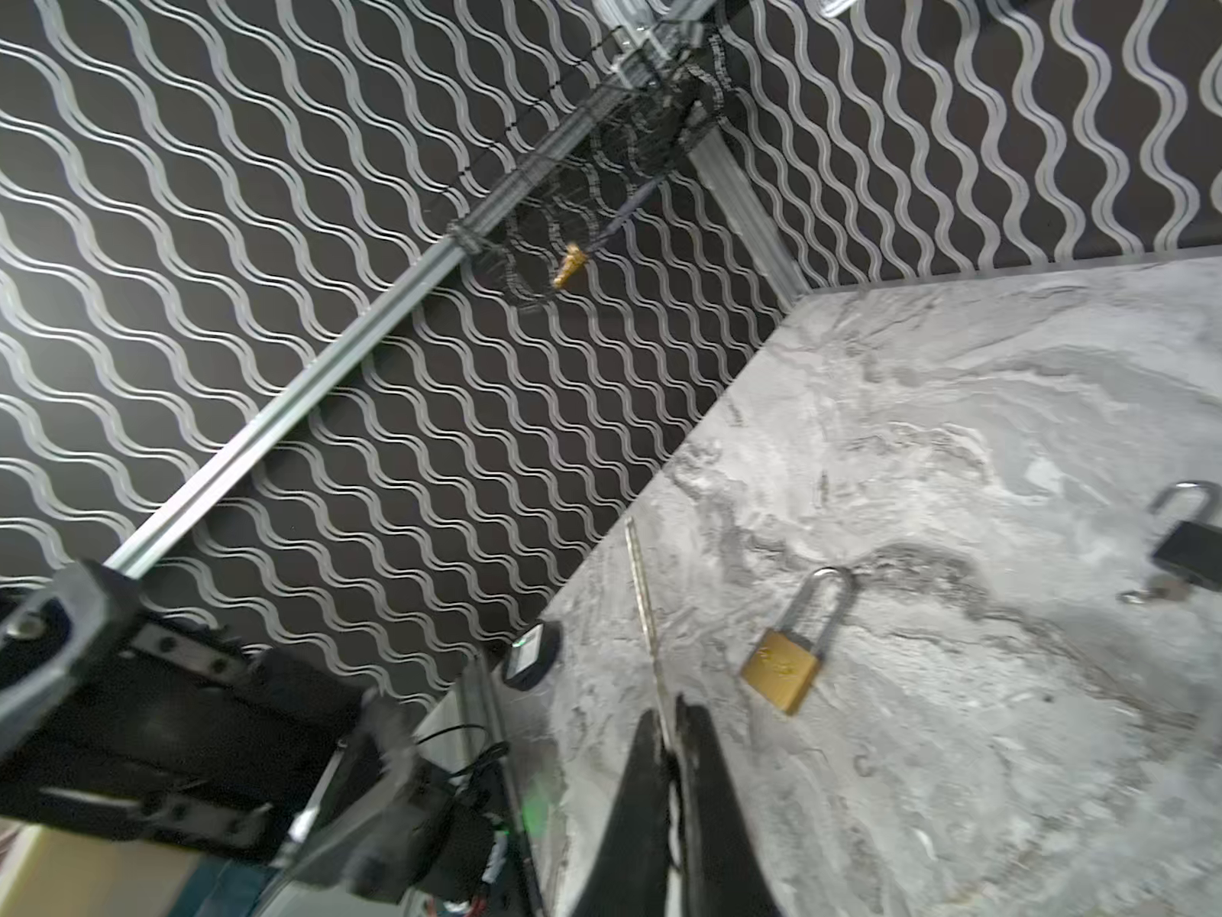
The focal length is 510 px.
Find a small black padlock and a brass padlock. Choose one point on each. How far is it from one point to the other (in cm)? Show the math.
Small black padlock: pixel (1200, 552), depth ≈ 28.1 cm
Brass padlock: pixel (783, 663), depth ≈ 39.8 cm
Difference in the image plane ≈ 23.0 cm
Depth difference = 39.8 - 28.1 = 11.7 cm
Total distance = sqrt(difference in the image plane^2 + depth difference^2) = sqrt(23.0^2 + 11.7^2) = 25.8 cm
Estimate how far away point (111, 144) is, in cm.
49.2
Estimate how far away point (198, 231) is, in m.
0.533
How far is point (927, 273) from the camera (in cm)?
67.6
